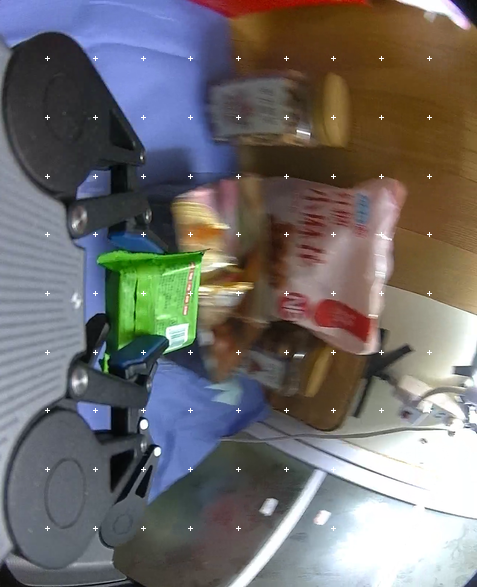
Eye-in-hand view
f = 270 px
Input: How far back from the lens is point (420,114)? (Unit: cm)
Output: roughly 20 cm
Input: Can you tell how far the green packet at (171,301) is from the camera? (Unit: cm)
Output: roughly 16 cm
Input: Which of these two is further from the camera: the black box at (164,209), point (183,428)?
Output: point (183,428)
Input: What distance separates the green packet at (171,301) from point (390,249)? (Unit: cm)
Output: roughly 31 cm
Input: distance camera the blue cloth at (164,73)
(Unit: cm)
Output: roughly 20 cm
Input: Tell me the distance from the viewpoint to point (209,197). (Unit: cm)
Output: roughly 21 cm
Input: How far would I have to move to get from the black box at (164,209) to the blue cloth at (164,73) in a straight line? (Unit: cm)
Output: roughly 17 cm
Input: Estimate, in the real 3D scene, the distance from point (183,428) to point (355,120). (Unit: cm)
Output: roughly 52 cm
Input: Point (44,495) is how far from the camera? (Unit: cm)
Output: roughly 4 cm
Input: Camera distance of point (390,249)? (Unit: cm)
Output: roughly 31 cm
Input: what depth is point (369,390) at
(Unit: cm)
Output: roughly 43 cm
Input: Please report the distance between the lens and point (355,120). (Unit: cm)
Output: roughly 26 cm
